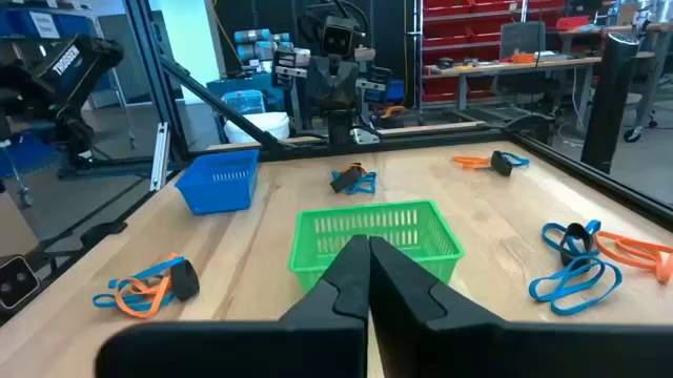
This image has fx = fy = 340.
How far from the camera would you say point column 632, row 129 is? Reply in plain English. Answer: Relative to the camera, point column 632, row 129 sits at a depth of 305.5 centimeters.
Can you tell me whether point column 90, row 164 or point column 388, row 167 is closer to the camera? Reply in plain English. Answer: Of point column 90, row 164 and point column 388, row 167, the shallower in depth is point column 388, row 167.
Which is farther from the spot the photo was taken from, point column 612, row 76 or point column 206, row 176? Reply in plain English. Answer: When point column 612, row 76 and point column 206, row 176 are compared by camera distance, the farther is point column 612, row 76.
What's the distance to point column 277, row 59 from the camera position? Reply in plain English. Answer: Measured from the camera, point column 277, row 59 is 51.5 centimeters away.
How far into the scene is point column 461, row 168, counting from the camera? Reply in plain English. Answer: The z-distance from the camera to point column 461, row 168 is 61.4 centimeters.
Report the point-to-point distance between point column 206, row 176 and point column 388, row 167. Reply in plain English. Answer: Taking depth into account, point column 206, row 176 and point column 388, row 167 are 34.0 centimeters apart.
